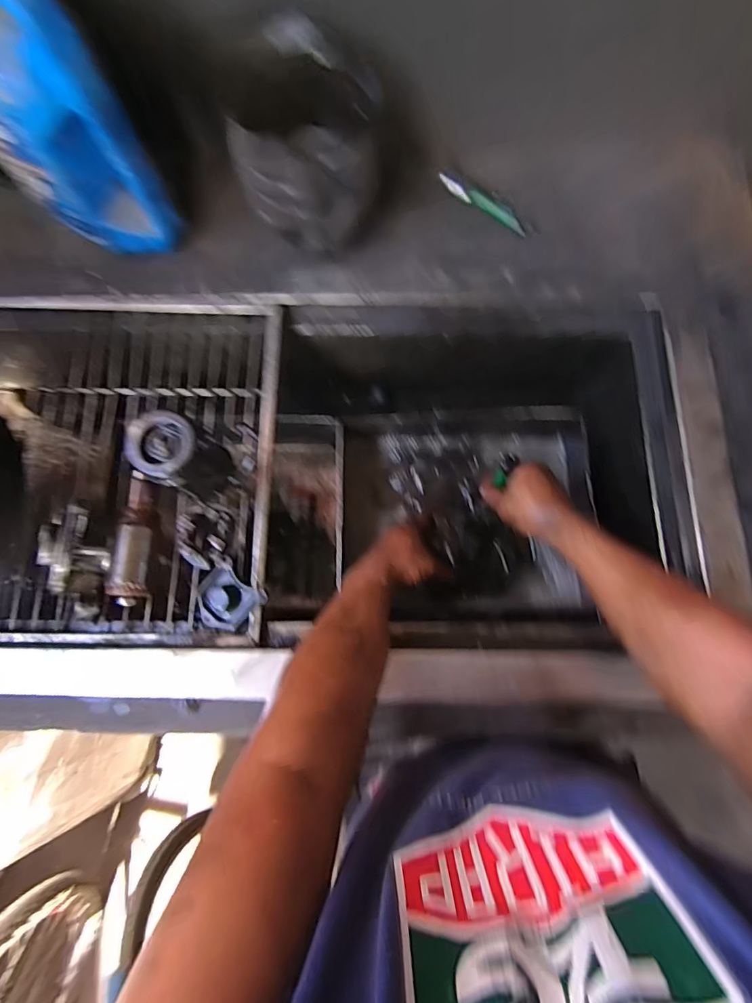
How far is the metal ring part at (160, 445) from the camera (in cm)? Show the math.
Endpoints: (123, 444), (196, 444)
True size ≈ 7.2 cm
Apparent size = 196 − 123 = 73 px
Focal length ≈ 460 px
Distance = focal length × true size ÷ apparent size = 460 × 7.2 ÷ 73 = 45.4 cm
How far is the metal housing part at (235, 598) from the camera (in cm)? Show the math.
Endpoints: (200, 583), (247, 619)
True size ≈ 6.7 cm
Apparent size = √((247 − 200)² + (619 − 583)²) = 59 px
Distance = focal length × true size ÷ apparent size = 460 × 6.7 ÷ 59 = 52.2 cm
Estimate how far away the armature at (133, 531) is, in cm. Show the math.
Endpoints: (137, 472), (123, 607)
True size ≈ 15.2 cm
Apparent size = √((137 − 123)² + (607 − 472)²) = 136 px
Distance = focal length × true size ÷ apparent size = 460 × 15.2 ÷ 136 = 51.4 cm
